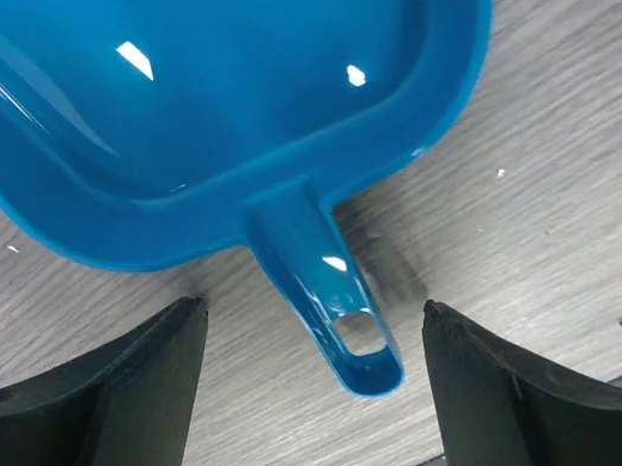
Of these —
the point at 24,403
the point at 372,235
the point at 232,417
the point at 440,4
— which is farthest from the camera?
the point at 232,417

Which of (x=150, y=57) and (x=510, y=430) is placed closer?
(x=510, y=430)

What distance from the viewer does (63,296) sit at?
5.91 inches

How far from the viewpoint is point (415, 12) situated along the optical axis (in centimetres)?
10.7

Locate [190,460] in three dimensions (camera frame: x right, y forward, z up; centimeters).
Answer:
(-5.1, 19.5, -9.6)

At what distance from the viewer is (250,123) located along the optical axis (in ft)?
0.40

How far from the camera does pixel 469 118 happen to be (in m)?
0.12

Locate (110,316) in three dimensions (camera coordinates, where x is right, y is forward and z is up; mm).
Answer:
(-66, 154, -27)

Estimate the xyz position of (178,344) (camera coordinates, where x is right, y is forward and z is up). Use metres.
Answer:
(-0.034, 0.121, -0.029)

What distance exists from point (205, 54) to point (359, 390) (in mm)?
108

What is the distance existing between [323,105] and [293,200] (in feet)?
0.08

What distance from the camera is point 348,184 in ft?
0.37

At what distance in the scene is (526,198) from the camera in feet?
0.44

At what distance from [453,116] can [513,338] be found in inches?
3.77

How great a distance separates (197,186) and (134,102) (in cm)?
2.6

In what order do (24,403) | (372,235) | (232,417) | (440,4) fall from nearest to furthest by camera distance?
1. (24,403)
2. (440,4)
3. (372,235)
4. (232,417)

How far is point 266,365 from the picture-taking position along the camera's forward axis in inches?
6.56

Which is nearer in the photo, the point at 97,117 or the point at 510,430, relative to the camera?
the point at 510,430

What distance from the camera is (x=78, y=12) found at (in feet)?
0.35

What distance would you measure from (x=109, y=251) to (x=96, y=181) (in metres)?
0.02

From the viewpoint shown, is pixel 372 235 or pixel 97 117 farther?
pixel 372 235

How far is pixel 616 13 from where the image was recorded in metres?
0.11
